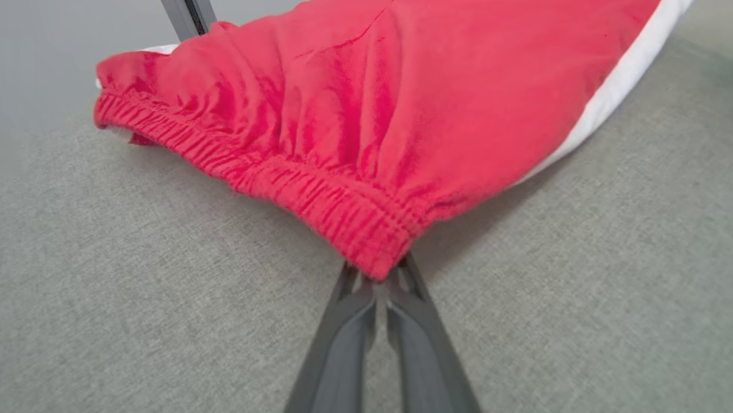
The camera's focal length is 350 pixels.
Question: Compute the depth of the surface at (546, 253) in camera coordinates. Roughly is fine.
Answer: 15 cm or so.

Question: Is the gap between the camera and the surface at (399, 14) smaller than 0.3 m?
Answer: yes

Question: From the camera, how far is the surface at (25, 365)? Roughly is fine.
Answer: Close to 13 cm.

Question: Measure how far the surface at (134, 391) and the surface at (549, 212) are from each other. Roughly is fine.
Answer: approx 18 cm

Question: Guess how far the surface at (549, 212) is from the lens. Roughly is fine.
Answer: The depth is 16 cm.

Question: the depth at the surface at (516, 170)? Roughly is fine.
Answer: Close to 15 cm.

